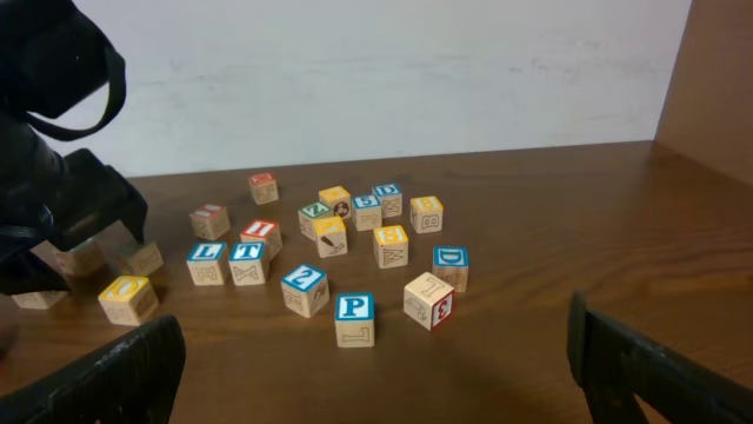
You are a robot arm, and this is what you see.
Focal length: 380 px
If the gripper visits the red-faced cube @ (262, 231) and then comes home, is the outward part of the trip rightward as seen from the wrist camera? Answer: no
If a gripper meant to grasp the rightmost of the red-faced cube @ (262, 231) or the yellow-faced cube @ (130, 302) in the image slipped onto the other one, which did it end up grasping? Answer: the yellow-faced cube
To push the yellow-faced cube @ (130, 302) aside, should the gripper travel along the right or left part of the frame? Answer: left
